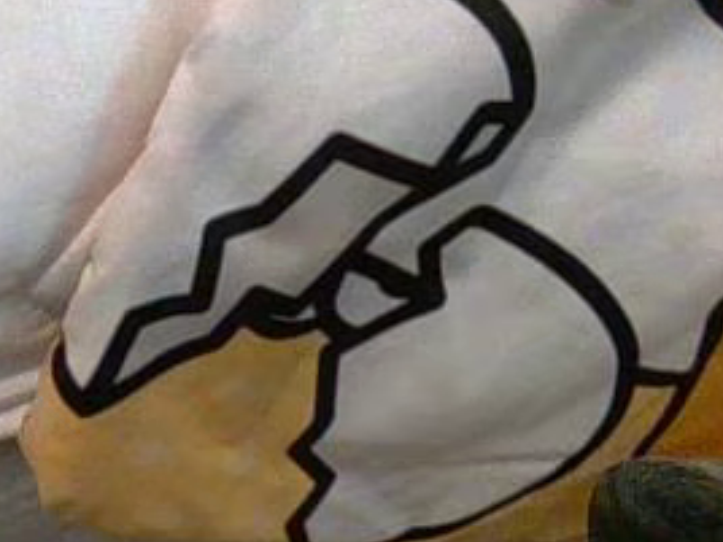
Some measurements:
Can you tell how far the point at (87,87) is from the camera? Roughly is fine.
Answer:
approximately 0.26 m
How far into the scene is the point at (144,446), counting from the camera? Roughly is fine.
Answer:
approximately 0.28 m
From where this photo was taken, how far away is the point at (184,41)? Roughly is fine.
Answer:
approximately 0.26 m
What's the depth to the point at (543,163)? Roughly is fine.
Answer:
approximately 0.28 m
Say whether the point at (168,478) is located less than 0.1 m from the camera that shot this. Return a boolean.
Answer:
false
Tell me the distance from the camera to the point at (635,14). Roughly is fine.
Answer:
approximately 0.27 m
